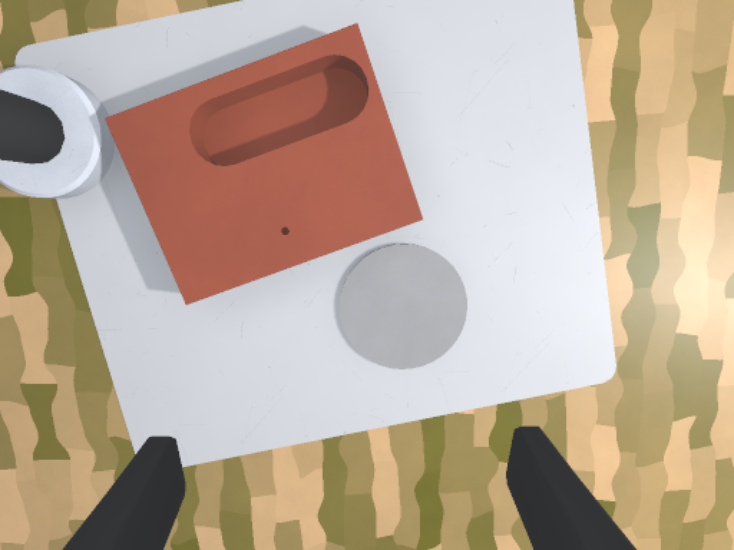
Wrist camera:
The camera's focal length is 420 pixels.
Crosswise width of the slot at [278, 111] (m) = 0.044
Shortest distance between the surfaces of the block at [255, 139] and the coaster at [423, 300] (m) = 0.012
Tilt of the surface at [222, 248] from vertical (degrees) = 90
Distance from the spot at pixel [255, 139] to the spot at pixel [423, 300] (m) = 0.175
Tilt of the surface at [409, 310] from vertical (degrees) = 90
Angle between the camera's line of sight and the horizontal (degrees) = 81
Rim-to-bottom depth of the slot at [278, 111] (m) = 0.026
